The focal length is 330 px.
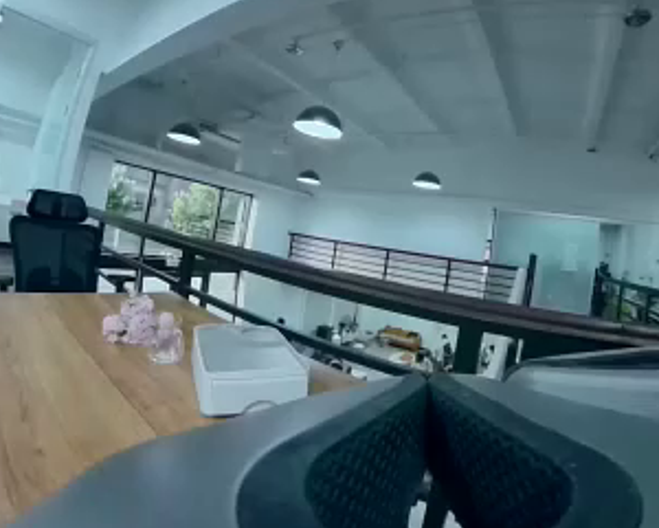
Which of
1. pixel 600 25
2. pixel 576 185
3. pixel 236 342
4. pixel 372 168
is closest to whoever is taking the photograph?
pixel 236 342

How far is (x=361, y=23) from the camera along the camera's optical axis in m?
3.278

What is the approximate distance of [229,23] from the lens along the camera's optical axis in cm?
164.2

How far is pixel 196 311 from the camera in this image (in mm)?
1166

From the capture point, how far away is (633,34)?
201.5 centimetres

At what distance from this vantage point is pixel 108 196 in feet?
17.888

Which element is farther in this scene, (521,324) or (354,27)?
(354,27)

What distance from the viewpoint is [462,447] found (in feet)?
0.280

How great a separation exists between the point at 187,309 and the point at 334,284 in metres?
0.556

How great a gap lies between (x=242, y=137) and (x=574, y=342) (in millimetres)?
6718

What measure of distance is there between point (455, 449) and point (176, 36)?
8.476 ft

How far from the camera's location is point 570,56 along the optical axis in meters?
2.789

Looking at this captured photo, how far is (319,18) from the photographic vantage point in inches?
128.09

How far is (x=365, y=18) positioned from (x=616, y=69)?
10.596 feet

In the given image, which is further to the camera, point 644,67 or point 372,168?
point 372,168

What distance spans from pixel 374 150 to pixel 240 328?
19.759ft

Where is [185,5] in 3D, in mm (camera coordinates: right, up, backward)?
(-1073, 1673, -1863)

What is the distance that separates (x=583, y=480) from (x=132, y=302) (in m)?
0.969

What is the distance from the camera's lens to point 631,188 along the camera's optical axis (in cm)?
395.5

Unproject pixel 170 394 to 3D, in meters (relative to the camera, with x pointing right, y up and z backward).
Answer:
(-0.317, -0.256, -0.643)

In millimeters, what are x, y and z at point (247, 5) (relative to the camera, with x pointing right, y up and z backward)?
(-495, 1295, -1447)

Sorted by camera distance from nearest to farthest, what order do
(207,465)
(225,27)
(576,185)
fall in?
(207,465)
(225,27)
(576,185)

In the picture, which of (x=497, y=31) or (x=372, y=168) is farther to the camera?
(x=372, y=168)
